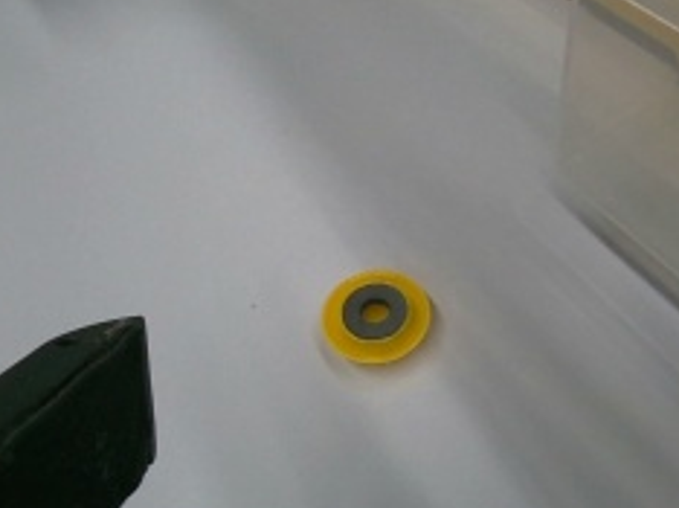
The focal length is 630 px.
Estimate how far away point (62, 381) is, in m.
0.069
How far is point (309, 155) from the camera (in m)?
0.214
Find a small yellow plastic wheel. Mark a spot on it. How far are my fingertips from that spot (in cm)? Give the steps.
Where the fingertips would meet: pixel (446, 338), depth ≈ 11.2 cm
Small yellow plastic wheel: pixel (378, 306), depth ≈ 17.3 cm
Forward = object depth − fingertip depth = 17.3 − 11.2 = 6.1 cm
Right of the fingertips ≈ -1.3 cm
Down from the fingertips ≈ -0.4 cm
Straight-line distance = √(forward² + right² + down²) = √(6.1² + (-1.3)² + (-0.4)²) = 6.2 cm
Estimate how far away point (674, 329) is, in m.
0.167
